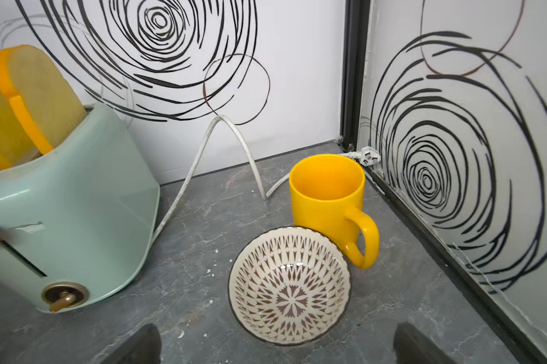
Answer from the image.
find the forward offset of the yellow mug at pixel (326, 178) from the fingertips along the approach axis
(in centimetres)
21.0 cm

How far must you still advance to be level with the pale green appliance, in centimetres?
13.1 cm

Could you estimate how far the patterned bowl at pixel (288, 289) is from the camera, in centimetres?
26.3 cm

Do you need to move left to be aligned with the yellow mug? True or false?
false

Which direction and how far sideways to align the fingertips with the patterned bowl, in centimetres?
right: 1.0 cm

